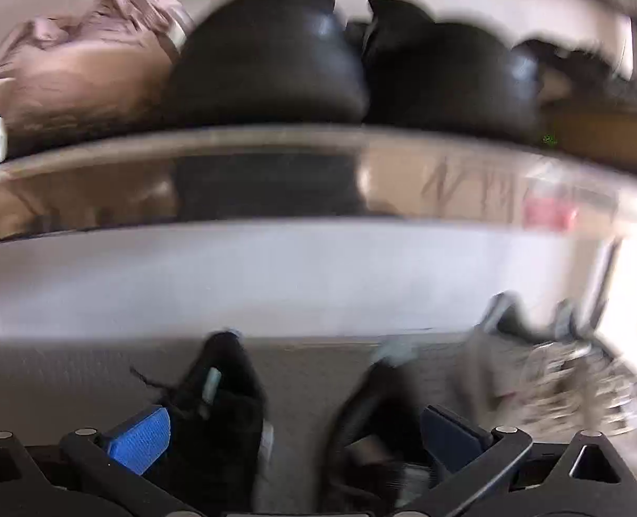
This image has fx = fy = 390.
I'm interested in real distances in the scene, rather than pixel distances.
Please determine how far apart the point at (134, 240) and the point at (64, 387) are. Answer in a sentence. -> The 3D distance between the point at (134, 240) and the point at (64, 387) comes to 0.166 m.
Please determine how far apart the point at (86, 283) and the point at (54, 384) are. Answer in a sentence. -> The 3D distance between the point at (86, 283) and the point at (54, 384) comes to 0.113 m.
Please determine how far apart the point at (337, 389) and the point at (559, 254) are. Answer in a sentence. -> The 3D distance between the point at (337, 389) and the point at (559, 254) comes to 0.316 m.
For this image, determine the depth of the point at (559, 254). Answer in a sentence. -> The point at (559, 254) lies at roughly 0.422 m from the camera.
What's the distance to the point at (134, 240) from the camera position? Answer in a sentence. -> Seen from the camera, the point at (134, 240) lies at a depth of 0.357 m.
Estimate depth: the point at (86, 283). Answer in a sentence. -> The distance between the lens and the point at (86, 283) is 0.366 m.
